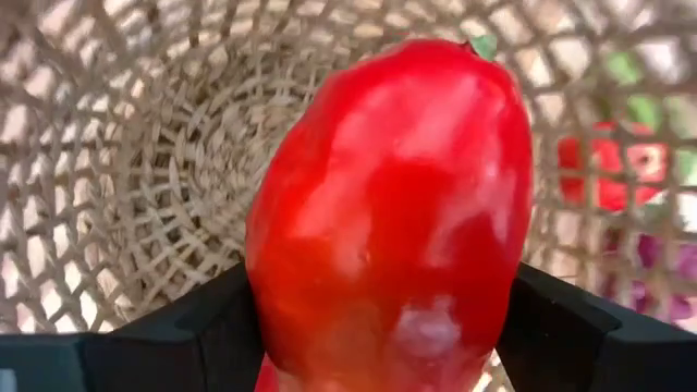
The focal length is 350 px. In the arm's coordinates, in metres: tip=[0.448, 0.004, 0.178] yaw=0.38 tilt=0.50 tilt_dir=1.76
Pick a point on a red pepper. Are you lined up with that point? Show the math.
Red pepper: at (393, 207)
Where the gripper would land: (379, 257)
Offset right in the image: about -0.006 m, ignoring height (the point only appears right of the landing spot because of the viewpoint)
Offset up in the image: about 0.011 m
Image right, in the arm's axes = (cos(yaw), sin(yaw)) = (cos(0.38), sin(0.38)) = (0.929, 0.371)
Image up, in the arm's axes = (-sin(yaw), cos(yaw)) = (-0.371, 0.929)
Move = offset right * image right + offset up * image up = -0.006 * (0.929, 0.371) + 0.011 * (-0.371, 0.929) = (-0.010, 0.008) m
New position = tip + move = (0.448, 0.004) + (-0.010, 0.008) = (0.438, 0.012) m
Distance to move = sqrt((-0.010)^2 + 0.008^2) = 0.013 m
Lined up (within 0.02 m)? 0.013 < 0.02, so yes
